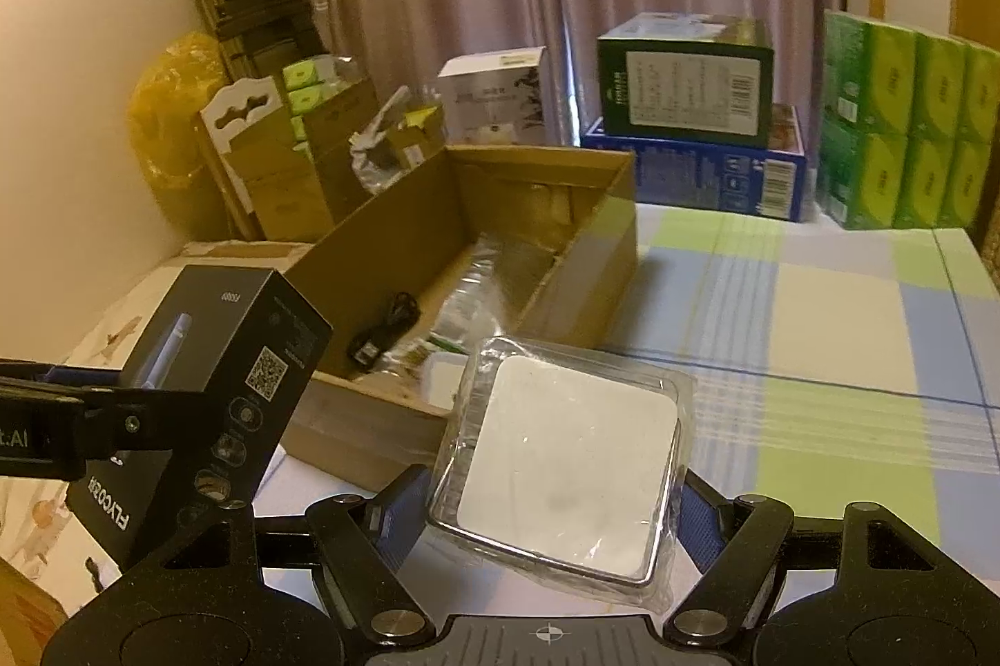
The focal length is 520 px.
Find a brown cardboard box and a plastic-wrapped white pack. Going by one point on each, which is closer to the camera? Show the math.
Brown cardboard box: pixel (567, 201), depth ≈ 51.4 cm
Plastic-wrapped white pack: pixel (563, 457), depth ≈ 13.1 cm
Depths: 13.1 < 51.4
Answer: plastic-wrapped white pack
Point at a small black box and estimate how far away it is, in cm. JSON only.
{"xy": [229, 332], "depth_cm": 15.9}
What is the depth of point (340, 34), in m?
1.601
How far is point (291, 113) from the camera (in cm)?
133.3
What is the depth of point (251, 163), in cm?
113.4
